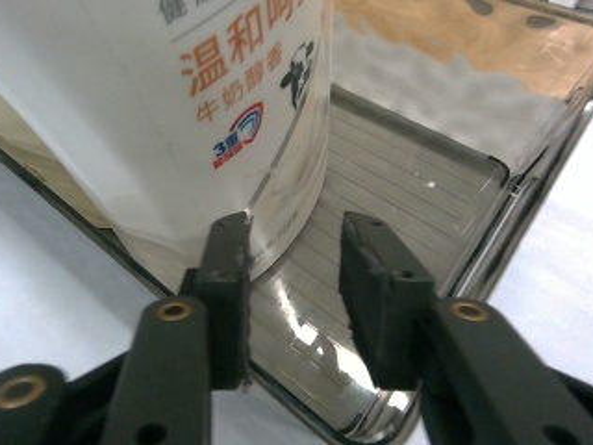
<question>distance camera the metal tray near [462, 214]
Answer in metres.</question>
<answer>0.191</answer>
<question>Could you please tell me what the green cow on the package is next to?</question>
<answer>The cow is actually black and white; it's beside the orange text.</answer>
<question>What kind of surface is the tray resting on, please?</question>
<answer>A plain, whitish surface.</answer>
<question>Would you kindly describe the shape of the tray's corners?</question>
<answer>They are rounded.</answer>
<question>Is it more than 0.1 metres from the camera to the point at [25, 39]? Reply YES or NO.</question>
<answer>NO</answer>
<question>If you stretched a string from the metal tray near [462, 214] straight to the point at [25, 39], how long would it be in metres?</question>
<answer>0.178</answer>
